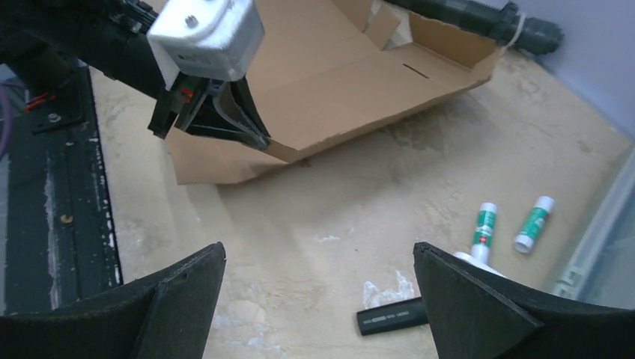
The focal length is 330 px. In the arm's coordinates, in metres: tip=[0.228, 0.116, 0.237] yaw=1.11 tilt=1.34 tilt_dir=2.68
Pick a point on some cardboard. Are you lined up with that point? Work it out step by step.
Cardboard: pixel (336, 86)
Where the gripper would land, going straight down: (317, 315)
Error right in the image ~ 0.025 m
Error up in the image ~ 0.321 m
Image right, in the arm's axes = (cos(yaw), sin(yaw)) = (cos(1.11), sin(1.11)) = (0.445, 0.896)
Image up, in the arm's axes = (-sin(yaw), cos(yaw)) = (-0.896, 0.445)
Move = error right * image right + error up * image up = 0.025 * (0.445, 0.896) + 0.321 * (-0.896, 0.445) = (-0.276, 0.165) m
New position = tip + move = (0.228, 0.116) + (-0.276, 0.165) = (-0.048, 0.281) m
Distance to move = sqrt((-0.276)**2 + 0.165**2) = 0.322 m
Lined up (within 0.02 m)? 0.322 >= 0.02, so no
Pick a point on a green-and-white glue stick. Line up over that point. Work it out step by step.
Green-and-white glue stick: pixel (528, 235)
Where the gripper would land, going straight down: (317, 315)
Error right in the image ~ 0.246 m
Error up in the image ~ 0.085 m
Image right, in the arm's axes = (cos(yaw), sin(yaw)) = (cos(1.11), sin(1.11)) = (0.445, 0.896)
Image up, in the arm's axes = (-sin(yaw), cos(yaw)) = (-0.896, 0.445)
Move = error right * image right + error up * image up = 0.246 * (0.445, 0.896) + 0.085 * (-0.896, 0.445) = (0.033, 0.258) m
New position = tip + move = (0.228, 0.116) + (0.033, 0.258) = (0.261, 0.374) m
Distance to move = sqrt(0.033**2 + 0.258**2) = 0.260 m
Lined up before moving (within 0.02 m)? 0.260 >= 0.02, so no
